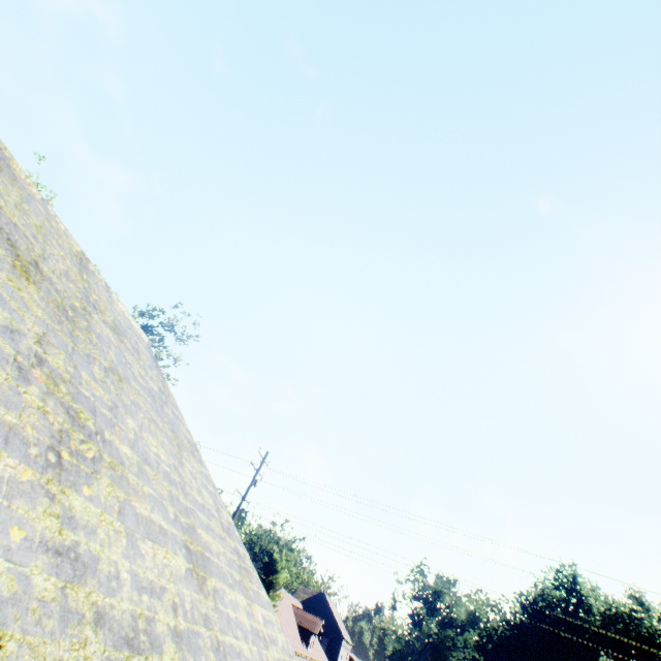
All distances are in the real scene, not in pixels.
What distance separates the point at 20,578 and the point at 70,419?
1591 millimetres

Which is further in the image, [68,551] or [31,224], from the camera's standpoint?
[31,224]

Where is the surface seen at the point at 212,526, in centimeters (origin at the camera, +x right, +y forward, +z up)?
(-204, 571, -338)

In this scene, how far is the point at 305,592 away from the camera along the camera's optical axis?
59969 mm

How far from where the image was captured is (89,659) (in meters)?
2.14

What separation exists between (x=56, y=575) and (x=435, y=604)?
96935mm

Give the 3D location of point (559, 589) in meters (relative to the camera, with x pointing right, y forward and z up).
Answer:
(36.32, 52.47, -41.07)

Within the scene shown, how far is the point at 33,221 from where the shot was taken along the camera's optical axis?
4.80m

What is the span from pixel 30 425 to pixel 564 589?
75294 mm

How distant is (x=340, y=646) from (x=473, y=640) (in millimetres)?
23470

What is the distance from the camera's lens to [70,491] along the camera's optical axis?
2.76m

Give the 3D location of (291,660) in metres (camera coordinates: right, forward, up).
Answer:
(-0.74, 6.28, -6.27)

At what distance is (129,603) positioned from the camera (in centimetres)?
277

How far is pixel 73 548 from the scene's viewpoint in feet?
8.13

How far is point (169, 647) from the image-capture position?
9.82 feet

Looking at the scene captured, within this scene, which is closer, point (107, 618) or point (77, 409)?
point (107, 618)

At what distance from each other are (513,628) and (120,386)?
70462 millimetres

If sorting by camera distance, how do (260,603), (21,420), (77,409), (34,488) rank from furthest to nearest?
1. (260,603)
2. (77,409)
3. (21,420)
4. (34,488)

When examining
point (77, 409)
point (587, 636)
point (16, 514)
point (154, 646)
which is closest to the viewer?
point (16, 514)

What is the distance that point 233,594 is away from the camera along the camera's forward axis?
201 inches

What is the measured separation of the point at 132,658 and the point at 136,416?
9.90 ft

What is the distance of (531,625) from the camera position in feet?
175
